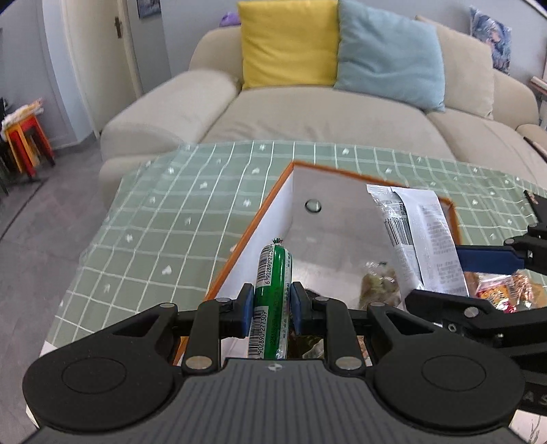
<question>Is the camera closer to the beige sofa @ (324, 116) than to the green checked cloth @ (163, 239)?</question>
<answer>No</answer>
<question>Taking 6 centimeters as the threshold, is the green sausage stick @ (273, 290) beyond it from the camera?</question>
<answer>Yes</answer>
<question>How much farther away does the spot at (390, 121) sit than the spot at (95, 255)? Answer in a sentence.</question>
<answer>The front-to-back separation from the spot at (95, 255) back to the spot at (390, 121) is 29.0 centimeters.</answer>
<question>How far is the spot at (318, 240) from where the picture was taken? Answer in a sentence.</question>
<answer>Looking through the camera, the spot at (318, 240) is about 36.4 centimeters away.</answer>
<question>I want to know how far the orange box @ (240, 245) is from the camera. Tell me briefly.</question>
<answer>The orange box @ (240, 245) is at a depth of 22.0 centimeters.</answer>
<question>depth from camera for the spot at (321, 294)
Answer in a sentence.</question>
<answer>Seen from the camera, the spot at (321, 294) lies at a depth of 30.5 centimeters.</answer>
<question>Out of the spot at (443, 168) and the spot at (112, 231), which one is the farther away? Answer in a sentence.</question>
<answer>Comparing how far the spot at (443, 168) and the spot at (112, 231) are from the camera, the farther is the spot at (443, 168).</answer>
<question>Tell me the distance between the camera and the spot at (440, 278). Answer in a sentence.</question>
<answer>The camera is separated from the spot at (440, 278) by 13.1 centimeters.</answer>
